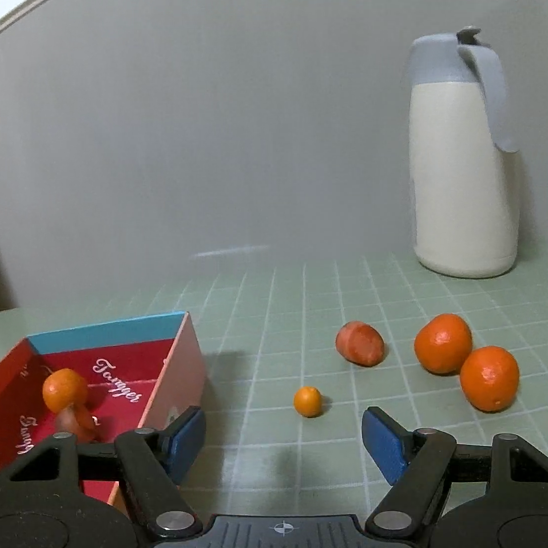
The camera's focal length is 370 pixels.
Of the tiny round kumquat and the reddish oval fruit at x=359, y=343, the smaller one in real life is the tiny round kumquat.
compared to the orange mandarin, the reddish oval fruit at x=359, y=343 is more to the right in this shot.
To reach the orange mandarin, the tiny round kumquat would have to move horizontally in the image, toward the left.
